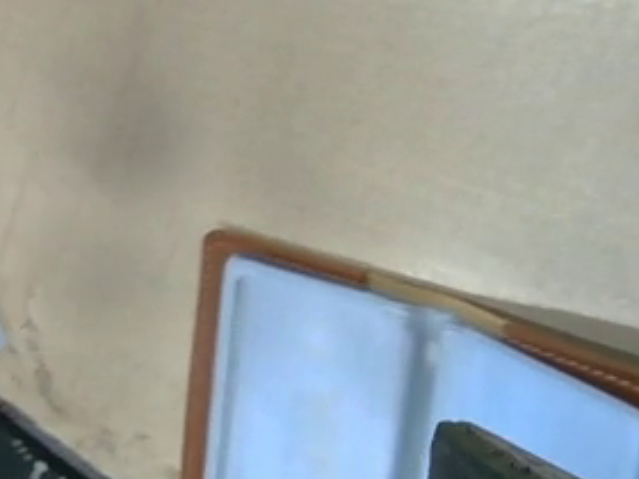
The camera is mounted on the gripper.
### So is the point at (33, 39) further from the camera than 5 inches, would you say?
yes

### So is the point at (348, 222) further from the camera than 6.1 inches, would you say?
yes

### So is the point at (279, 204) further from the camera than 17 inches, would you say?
no

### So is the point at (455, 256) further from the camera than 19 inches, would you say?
no

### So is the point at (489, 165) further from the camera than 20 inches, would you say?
no

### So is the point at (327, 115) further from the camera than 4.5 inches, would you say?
yes

